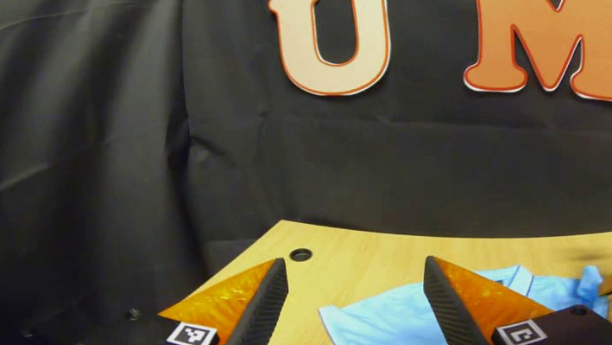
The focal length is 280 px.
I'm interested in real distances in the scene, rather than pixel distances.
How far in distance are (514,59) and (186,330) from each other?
0.584 m

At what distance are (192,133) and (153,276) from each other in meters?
0.483

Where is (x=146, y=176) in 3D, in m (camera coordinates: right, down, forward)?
(-0.422, 0.021, 0.639)

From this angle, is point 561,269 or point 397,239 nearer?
point 561,269

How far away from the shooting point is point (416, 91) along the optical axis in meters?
0.490

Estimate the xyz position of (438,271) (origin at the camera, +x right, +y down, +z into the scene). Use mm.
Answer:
(66, 61, 124)

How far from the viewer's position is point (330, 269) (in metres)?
0.572

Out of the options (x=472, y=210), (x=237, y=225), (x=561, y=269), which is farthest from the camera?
(x=237, y=225)

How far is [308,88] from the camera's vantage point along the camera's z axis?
0.597 m

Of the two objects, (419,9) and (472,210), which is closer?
(419,9)

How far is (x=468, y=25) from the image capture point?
1.236 ft

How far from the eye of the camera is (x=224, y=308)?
103mm

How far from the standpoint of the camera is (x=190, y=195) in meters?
0.757

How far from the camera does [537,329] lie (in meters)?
0.054

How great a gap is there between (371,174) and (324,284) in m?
0.298

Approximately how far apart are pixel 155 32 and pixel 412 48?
0.658 metres

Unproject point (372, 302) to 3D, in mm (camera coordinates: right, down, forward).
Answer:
(112, 277, 453)

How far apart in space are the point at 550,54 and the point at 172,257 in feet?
3.439

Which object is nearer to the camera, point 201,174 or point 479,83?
point 479,83

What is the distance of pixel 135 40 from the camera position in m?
0.547

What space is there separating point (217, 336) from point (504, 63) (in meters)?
0.565

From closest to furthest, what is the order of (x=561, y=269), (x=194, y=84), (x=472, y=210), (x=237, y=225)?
(x=561, y=269) < (x=472, y=210) < (x=194, y=84) < (x=237, y=225)

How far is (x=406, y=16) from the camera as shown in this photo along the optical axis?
42.9 centimetres
